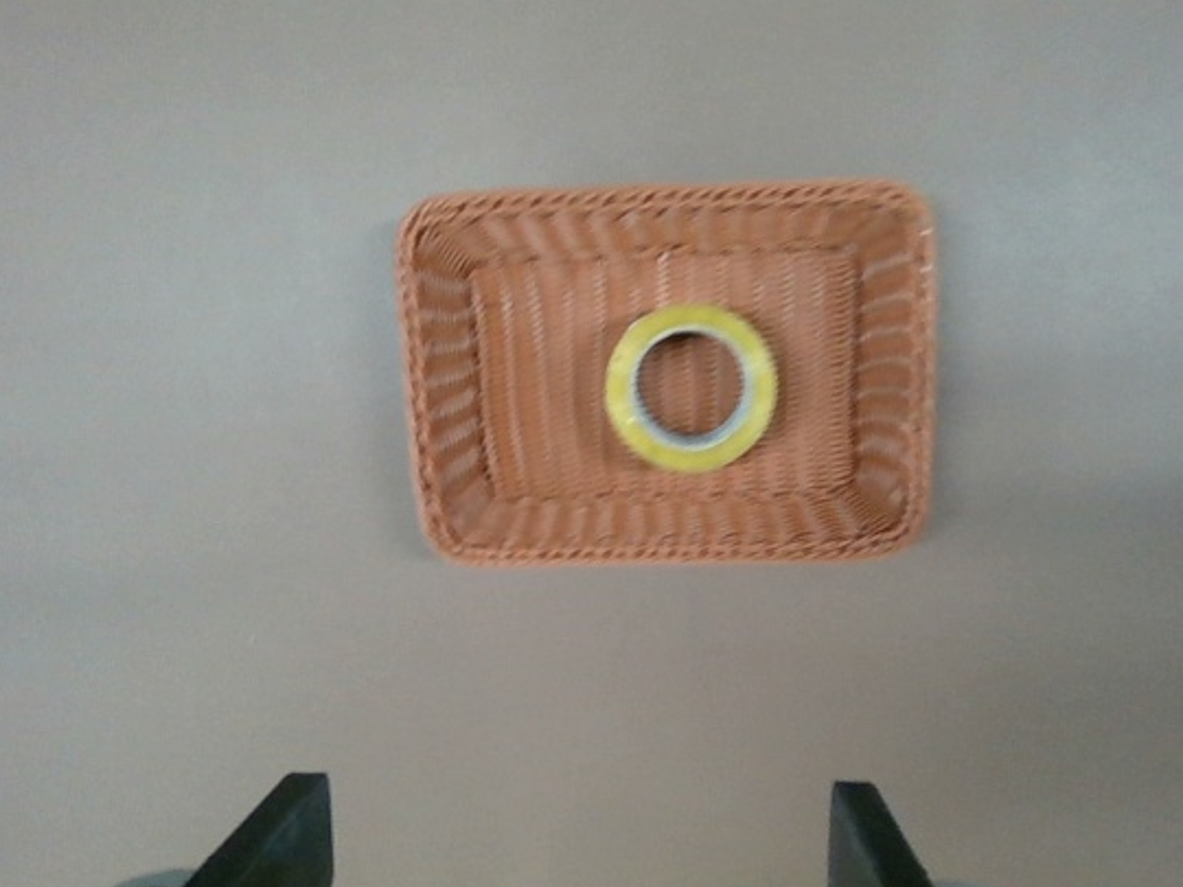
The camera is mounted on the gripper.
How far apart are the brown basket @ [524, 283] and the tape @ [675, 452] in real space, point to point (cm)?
16.2 cm.
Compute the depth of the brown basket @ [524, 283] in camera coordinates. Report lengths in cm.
60.3 cm.
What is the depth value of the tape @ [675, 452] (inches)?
23.0 in.
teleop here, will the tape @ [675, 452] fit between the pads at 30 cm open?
Yes.
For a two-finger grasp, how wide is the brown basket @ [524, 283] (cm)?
24.5 cm.
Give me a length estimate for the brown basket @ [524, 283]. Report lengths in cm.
34.4 cm.
